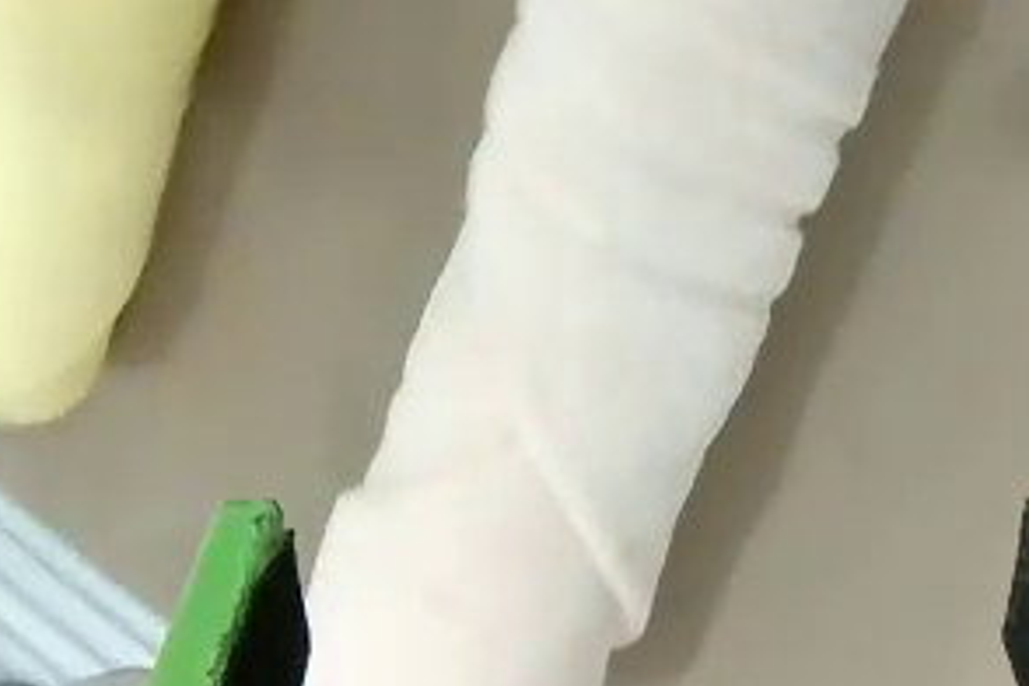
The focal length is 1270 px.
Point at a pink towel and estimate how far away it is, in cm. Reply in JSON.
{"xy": [624, 278], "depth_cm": 24.5}
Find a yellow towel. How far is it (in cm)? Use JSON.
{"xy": [85, 22], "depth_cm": 29.4}
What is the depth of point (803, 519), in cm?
30.5
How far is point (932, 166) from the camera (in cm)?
28.8
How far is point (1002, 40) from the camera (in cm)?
28.0
